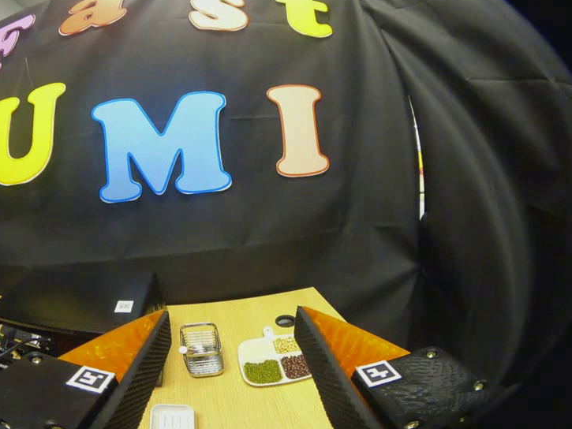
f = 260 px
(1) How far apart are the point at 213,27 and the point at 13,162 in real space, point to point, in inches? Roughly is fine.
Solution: 27 inches.
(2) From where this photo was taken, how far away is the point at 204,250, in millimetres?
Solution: 581 millimetres.
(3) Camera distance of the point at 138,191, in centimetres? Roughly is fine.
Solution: 50 centimetres.
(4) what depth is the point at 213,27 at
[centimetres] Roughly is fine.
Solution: 49 centimetres.
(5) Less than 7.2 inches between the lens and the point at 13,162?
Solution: No.
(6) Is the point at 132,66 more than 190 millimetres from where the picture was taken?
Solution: Yes.
